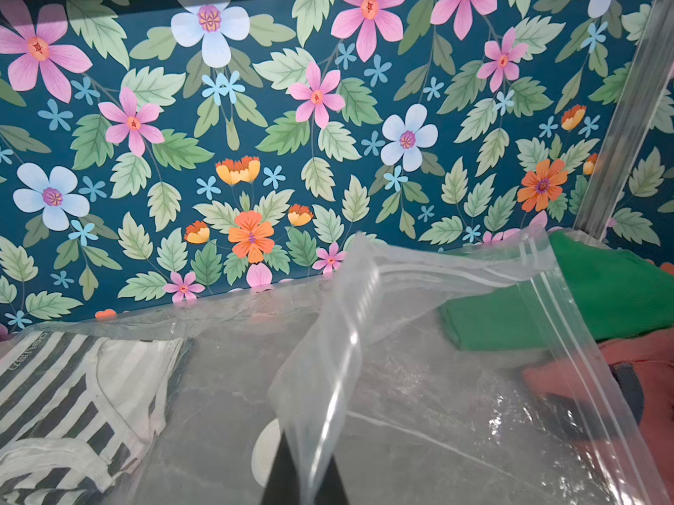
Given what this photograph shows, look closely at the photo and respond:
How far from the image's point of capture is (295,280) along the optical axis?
1.761 feet

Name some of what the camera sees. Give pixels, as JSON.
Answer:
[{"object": "zip strip", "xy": [595, 362]}]

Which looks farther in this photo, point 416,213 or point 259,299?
point 416,213

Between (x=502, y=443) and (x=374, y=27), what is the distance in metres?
0.44

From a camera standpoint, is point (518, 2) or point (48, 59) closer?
point (48, 59)

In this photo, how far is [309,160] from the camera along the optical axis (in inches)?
18.24

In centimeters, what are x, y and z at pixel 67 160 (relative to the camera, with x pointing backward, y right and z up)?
(-38.8, -34.1, 11.0)

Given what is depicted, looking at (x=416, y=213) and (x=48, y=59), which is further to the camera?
(x=416, y=213)

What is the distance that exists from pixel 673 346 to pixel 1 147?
775 mm

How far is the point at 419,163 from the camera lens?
50.2 centimetres

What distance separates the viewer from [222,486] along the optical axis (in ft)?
0.95

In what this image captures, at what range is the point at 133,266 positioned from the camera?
0.47m

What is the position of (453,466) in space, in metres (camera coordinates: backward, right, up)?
(-0.304, 0.102, -0.177)

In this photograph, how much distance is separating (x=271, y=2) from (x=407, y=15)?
0.16 metres

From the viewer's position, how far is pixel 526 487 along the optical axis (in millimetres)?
290

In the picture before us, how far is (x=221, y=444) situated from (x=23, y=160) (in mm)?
398

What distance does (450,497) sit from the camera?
0.932 feet

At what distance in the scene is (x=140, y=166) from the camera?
414mm
